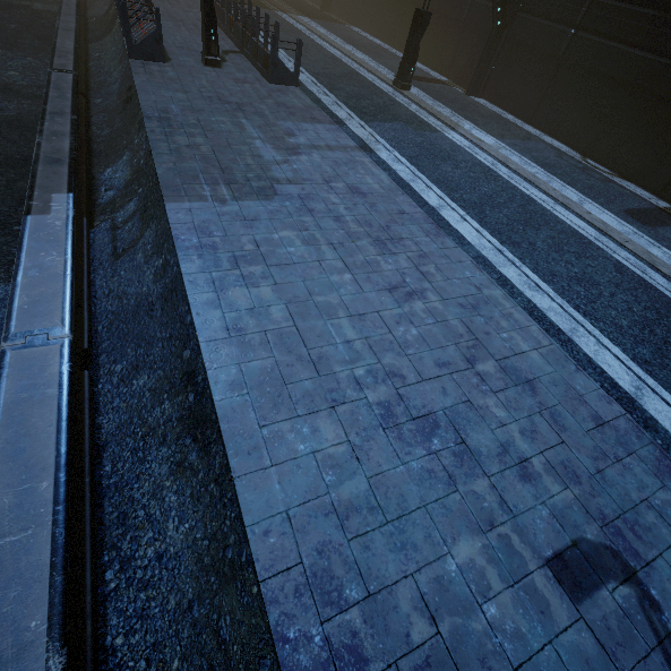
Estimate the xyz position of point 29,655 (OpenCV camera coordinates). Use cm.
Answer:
(-215, 225, 256)

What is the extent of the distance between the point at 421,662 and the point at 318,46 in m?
21.9

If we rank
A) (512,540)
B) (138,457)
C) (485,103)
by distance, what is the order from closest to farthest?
1. (512,540)
2. (138,457)
3. (485,103)

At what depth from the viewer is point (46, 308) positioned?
14.8 ft

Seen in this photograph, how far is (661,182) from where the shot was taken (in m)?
11.7

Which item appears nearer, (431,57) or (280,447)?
(280,447)

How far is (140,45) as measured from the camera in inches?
408

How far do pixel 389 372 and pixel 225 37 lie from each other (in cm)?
1710

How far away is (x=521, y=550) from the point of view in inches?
134

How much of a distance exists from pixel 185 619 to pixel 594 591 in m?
3.63

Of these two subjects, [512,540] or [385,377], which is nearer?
[512,540]

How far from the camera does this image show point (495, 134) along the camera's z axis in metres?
13.0

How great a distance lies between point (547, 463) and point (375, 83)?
1575cm

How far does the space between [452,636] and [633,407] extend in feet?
13.2

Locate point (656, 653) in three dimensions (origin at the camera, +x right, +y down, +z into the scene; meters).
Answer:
(2.66, 2.63, 3.07)

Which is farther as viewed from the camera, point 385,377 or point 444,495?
point 385,377

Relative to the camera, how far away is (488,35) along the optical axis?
16.1 m

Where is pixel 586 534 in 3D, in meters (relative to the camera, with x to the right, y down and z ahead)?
(2.48, 1.96, 3.63)

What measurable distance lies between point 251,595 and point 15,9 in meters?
24.0

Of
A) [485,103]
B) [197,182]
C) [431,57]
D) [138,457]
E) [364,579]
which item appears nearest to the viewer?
[364,579]

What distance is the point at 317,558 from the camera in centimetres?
301

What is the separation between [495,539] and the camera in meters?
3.41

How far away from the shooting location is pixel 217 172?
700cm
